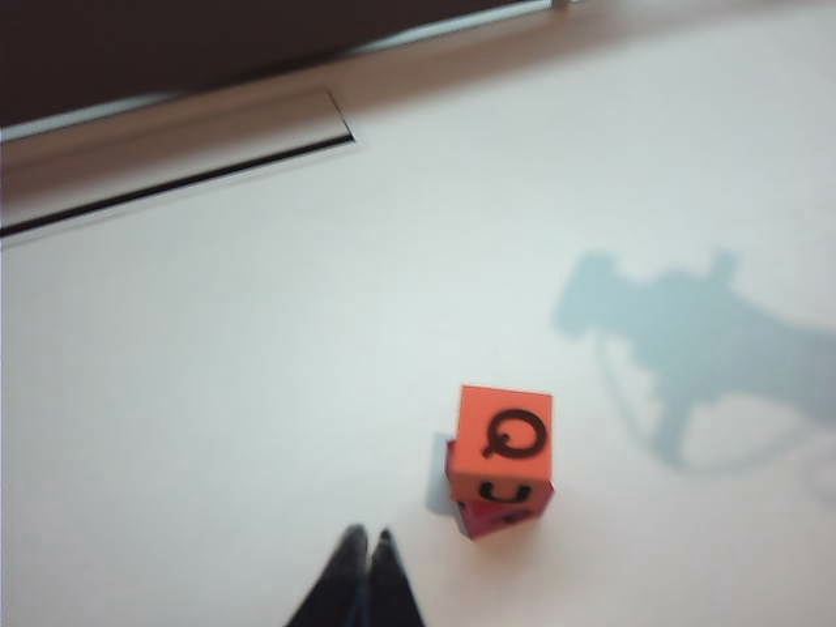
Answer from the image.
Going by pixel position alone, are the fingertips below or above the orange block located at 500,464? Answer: The fingertips appear below the orange block located at 500,464 in the shot.
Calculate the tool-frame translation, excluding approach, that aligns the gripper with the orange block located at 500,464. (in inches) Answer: Go 1.8 inches to the right and 5.6 inches down.
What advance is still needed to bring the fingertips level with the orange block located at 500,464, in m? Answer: 0.172 metres or so.
